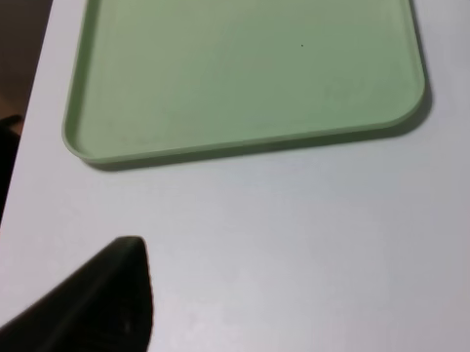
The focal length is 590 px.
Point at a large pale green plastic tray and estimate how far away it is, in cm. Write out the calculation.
Position in the image: (248, 18)
Edges: (83, 27), (413, 27)
Apparent span = 413 - 83 = 330 px
Actual span ≈ 26.3 cm
Depth = focal length * actual span / apparent span = 590 * 26.3 / 330 = 47.0 cm
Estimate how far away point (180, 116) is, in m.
0.428
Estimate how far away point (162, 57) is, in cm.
46.0
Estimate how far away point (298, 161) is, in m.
0.398
